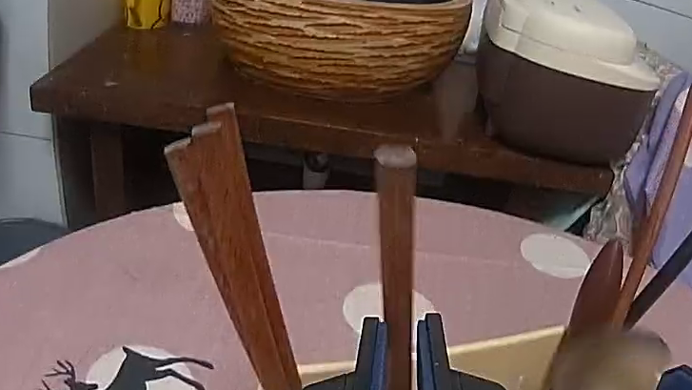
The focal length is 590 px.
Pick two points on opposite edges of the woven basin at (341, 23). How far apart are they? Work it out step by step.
Actual span ≈ 34.4 cm
Edge pixels: (209, 15), (460, 42)
Span in the image = sqrt((460 - 209)^2 + (42 - 15)^2) = 252 px
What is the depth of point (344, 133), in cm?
70.3
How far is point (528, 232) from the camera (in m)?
0.574
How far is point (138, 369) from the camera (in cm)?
33.4
